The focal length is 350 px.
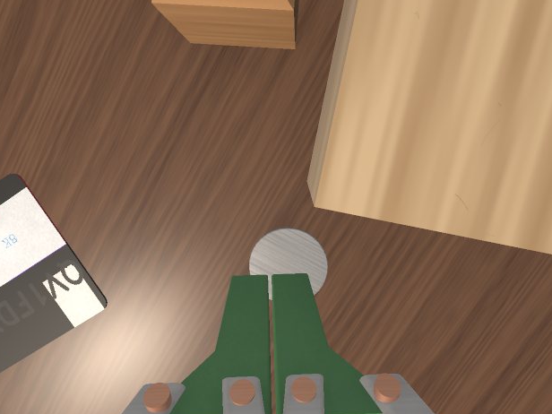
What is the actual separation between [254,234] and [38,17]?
0.093m

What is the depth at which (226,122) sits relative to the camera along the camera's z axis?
0.109 metres

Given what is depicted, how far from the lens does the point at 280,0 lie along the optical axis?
0.074 meters

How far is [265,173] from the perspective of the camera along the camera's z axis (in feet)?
0.361

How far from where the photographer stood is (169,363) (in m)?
0.122

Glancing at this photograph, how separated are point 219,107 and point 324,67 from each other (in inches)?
1.32

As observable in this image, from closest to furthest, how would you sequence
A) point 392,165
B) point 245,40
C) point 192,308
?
point 392,165 → point 245,40 → point 192,308

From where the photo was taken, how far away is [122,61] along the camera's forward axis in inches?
4.25

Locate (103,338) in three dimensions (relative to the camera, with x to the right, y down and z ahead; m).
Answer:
(-0.060, 0.046, 0.122)

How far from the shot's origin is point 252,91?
4.20 inches

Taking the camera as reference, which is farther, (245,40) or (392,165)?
(245,40)

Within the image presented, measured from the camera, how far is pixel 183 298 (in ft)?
0.387

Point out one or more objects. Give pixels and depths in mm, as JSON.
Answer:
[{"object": "cube", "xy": [447, 116], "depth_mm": 53}, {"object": "coin", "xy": [289, 256], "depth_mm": 111}]

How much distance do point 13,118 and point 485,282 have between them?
6.23 inches

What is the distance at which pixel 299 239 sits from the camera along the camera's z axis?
0.110 m

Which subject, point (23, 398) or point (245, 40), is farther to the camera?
point (23, 398)

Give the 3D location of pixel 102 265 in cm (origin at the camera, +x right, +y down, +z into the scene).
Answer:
(-5.8, 2.0, 11.8)
